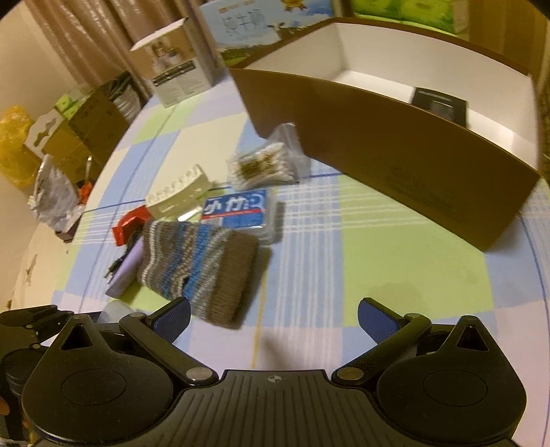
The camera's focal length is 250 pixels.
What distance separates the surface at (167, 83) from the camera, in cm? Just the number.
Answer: 48.4
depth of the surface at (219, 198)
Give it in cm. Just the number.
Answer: 28.7
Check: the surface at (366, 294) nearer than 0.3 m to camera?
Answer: yes
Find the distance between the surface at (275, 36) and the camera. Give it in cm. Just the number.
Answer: 41.6
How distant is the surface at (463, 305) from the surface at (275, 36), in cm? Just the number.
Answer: 56.1
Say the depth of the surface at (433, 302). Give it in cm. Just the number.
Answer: 19.2
